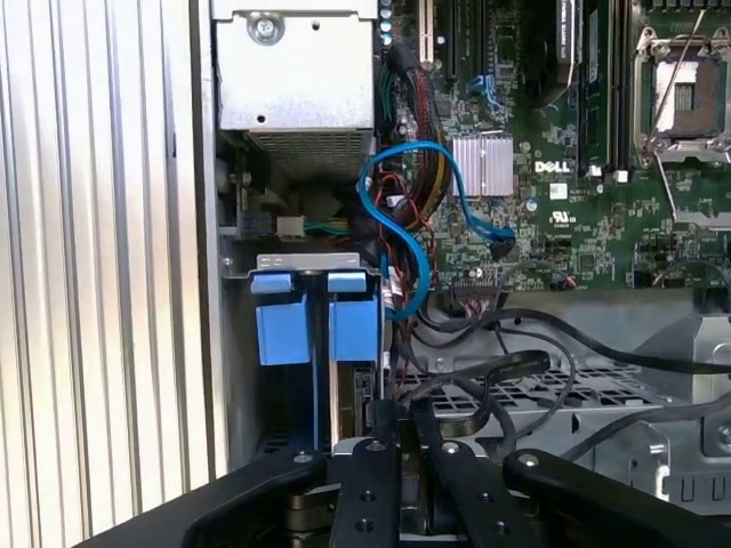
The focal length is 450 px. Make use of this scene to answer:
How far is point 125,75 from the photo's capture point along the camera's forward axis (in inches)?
13.32

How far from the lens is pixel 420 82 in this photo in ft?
0.85

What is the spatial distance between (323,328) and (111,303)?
0.719 feet

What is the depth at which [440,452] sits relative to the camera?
10.6cm

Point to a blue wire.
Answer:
(463,194)

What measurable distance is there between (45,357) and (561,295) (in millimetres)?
406

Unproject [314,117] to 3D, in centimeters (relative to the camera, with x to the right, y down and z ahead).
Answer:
(-2.0, -6.6, 18.4)

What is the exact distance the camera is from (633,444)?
228mm

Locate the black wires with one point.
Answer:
(491, 370)

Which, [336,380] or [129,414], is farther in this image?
[129,414]

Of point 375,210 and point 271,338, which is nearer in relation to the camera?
point 271,338

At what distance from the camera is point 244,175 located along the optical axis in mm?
211

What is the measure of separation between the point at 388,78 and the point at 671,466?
29.4 centimetres

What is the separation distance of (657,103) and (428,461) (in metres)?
0.35

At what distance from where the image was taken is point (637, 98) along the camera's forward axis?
335mm

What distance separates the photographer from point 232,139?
0.20 meters

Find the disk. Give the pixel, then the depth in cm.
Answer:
(355, 336), 19.8 cm

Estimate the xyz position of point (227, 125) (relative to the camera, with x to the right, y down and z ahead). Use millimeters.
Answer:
(-55, -63, 182)

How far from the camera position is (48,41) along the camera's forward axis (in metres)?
0.33
